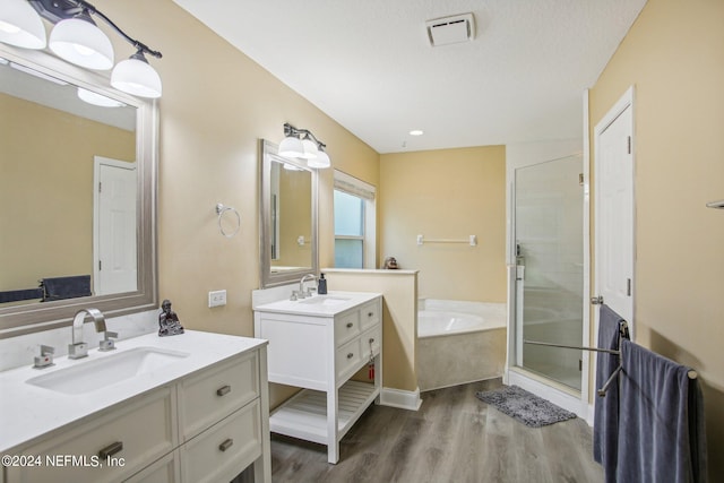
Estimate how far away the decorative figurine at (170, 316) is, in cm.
160.1
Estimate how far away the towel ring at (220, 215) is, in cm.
200.0
